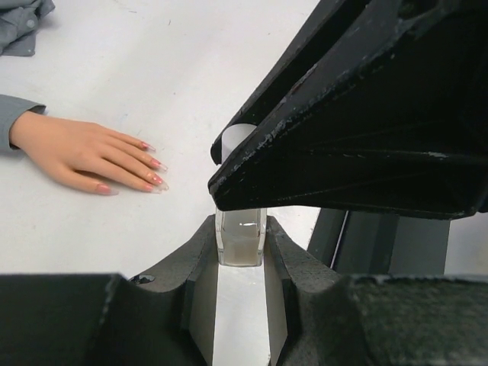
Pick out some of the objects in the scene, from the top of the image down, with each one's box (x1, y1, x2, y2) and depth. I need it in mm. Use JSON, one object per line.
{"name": "gray cloth", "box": [0, 95, 45, 153], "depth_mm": 354}
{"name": "mannequin hand", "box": [10, 112, 168, 195], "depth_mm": 351}

